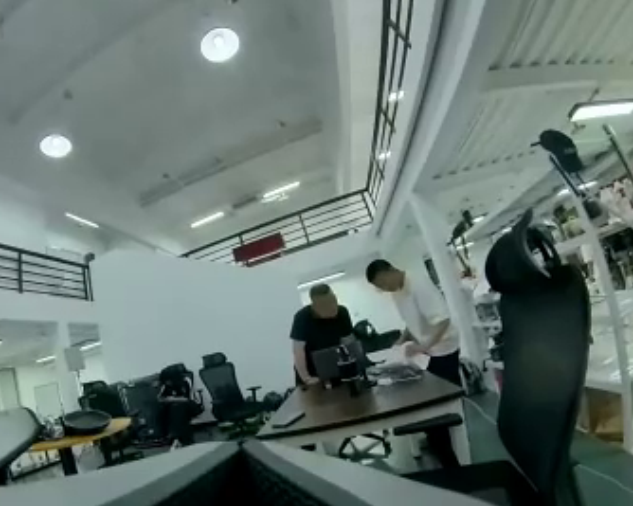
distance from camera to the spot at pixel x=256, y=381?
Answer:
about 3.67 m
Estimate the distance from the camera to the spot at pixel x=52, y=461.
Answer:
about 2.23 m
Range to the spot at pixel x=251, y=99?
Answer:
about 5.35 m
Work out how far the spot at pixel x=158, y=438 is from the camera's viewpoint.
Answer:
about 2.89 m
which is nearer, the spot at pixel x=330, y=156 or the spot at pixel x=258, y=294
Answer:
the spot at pixel x=258, y=294
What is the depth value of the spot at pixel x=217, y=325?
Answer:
about 3.90 m
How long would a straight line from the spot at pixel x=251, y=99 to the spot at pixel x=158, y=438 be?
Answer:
about 6.06 m
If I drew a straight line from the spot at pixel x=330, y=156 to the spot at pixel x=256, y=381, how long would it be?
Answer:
about 6.31 m
